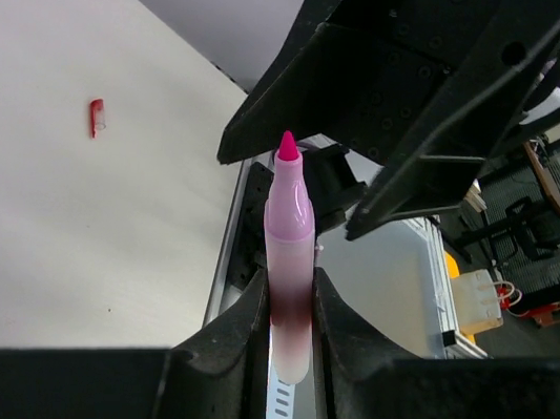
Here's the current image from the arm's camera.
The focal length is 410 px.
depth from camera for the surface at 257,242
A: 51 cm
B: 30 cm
A: 51 cm
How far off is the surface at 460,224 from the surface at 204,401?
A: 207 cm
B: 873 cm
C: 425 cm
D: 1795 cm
C: 425 cm
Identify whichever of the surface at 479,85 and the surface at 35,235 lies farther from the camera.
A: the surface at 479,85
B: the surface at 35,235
B: the surface at 35,235
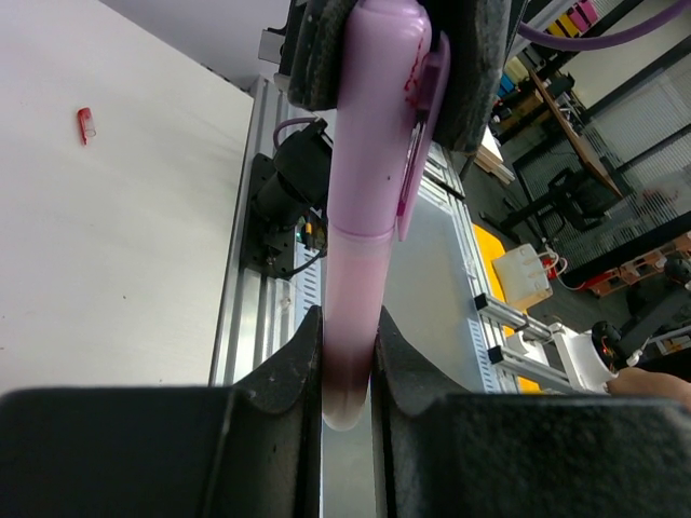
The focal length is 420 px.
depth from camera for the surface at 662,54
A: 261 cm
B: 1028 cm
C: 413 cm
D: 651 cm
C: 413 cm
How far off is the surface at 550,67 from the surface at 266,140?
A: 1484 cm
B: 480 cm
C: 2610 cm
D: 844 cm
B: 480 cm
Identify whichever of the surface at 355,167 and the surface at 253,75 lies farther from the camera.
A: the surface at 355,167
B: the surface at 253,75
B: the surface at 253,75
